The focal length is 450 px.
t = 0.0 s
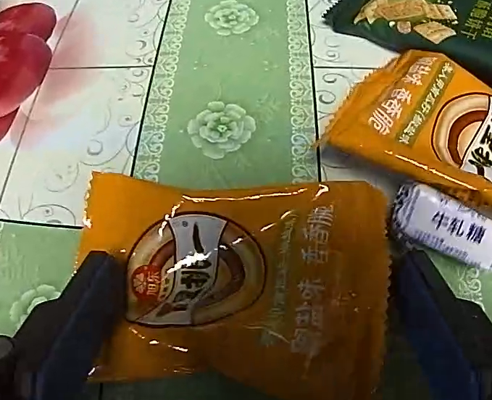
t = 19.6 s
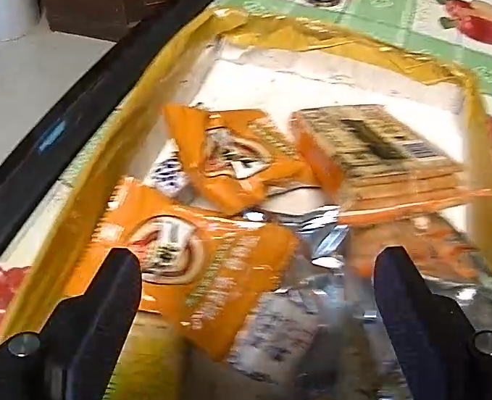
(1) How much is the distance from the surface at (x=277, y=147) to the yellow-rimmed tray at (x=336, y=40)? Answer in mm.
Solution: ~96 mm
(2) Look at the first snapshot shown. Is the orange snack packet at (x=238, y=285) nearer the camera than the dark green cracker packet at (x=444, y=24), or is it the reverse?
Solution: the orange snack packet
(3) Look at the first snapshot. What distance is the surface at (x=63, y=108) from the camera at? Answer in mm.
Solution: ~154 mm
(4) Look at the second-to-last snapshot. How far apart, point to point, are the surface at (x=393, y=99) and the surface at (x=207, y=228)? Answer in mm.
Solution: ~69 mm
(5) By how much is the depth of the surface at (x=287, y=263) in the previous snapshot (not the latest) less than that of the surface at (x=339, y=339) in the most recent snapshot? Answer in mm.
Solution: 45 mm
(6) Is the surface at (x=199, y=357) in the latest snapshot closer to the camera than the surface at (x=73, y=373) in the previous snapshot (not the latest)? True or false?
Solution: false
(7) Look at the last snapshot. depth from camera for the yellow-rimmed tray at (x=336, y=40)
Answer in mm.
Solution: ~273 mm
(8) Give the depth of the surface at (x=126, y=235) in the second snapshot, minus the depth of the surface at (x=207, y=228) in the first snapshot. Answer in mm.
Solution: 81 mm
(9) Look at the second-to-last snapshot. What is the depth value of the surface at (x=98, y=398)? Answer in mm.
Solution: ~109 mm
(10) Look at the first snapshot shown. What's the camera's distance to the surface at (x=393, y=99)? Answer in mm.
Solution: ~131 mm
